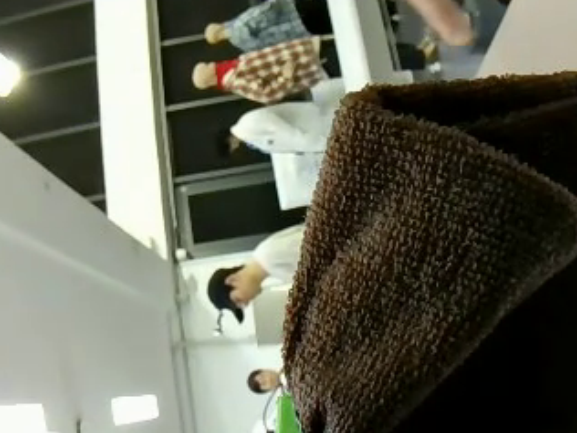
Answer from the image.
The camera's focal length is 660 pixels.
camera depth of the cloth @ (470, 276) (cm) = 11
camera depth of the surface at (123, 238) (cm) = 522
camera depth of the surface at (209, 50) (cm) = 661
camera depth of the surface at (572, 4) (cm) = 48
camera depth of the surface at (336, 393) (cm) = 12
